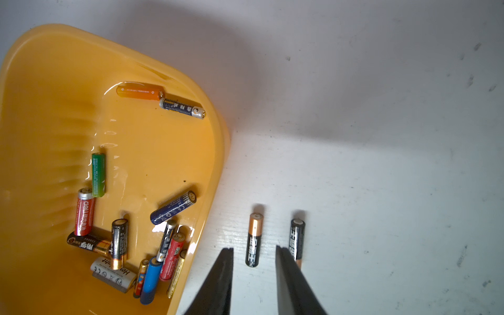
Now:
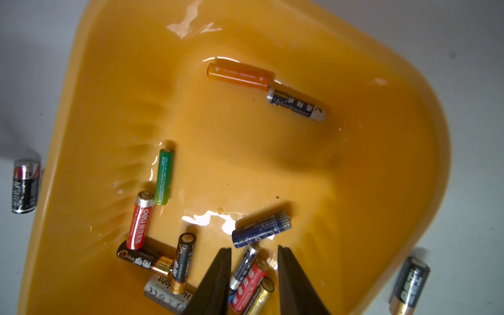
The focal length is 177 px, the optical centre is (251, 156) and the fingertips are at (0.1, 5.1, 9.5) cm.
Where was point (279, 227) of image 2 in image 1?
[182, 203]
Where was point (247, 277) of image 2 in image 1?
[168, 249]
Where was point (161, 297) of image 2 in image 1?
[104, 274]
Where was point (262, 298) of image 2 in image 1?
[179, 265]
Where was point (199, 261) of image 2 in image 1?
[132, 240]
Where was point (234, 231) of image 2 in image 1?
[153, 211]
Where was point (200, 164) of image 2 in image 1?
[124, 161]
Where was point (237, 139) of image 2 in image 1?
[148, 139]
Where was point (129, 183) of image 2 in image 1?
[70, 182]
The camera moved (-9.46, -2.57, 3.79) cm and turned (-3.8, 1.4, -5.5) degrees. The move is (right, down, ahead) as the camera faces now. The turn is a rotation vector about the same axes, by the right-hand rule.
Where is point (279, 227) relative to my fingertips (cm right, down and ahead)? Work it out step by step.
Match in image 1: (182, 203)
Lens distortion: small
Without the rotation = (182, 203) rotated by (3.8, -1.4, 5.5) degrees = (174, 184)
Disparity in x = 174 - 279 = -105 px
Pixels from centre = 174 - 251 = -77 px
Depth = (focal length * move right - pixels from centre * move ahead) / disparity = (177 * (-9.46) - (-77) * 3.79) / (-105) = (-1674.42 - (-291.83)) / (-105) = -1382.59 / (-105) = 13.2 cm
Right of the camera ≈ 2.1 cm
Down from the camera ≈ 4.9 cm
From the fingertips = (right, down, depth) - fingertips = (2.1, 4.9, 13.2) - (0.1, 5.1, 9.5) = (2.0, -0.2, 3.7) cm
Would the fingertips close on that exact spot? no
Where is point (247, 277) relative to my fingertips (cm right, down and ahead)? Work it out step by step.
Match in image 1: (168, 249)
Lens distortion: small
Without the rotation = (168, 249) rotated by (3.8, -1.4, 5.5) degrees = (157, 227)
Disparity in x = 157 - 247 = -90 px
Pixels from centre = 157 - 251 = -94 px
Depth = (focal length * move right - pixels from centre * move ahead) / disparity = (177 * (-9.46) - (-94) * 3.79) / (-90) = (-1674.42 - (-356.26)) / (-90) = -1318.16 / (-90) = 14.6 cm
Right of the camera ≈ -0.3 cm
Down from the camera ≈ 9.3 cm
From the fingertips = (right, down, depth) - fingertips = (-0.3, 9.3, 14.6) - (0.1, 5.1, 9.5) = (-0.4, 4.2, 5.1) cm
Would the fingertips close on that exact spot? no
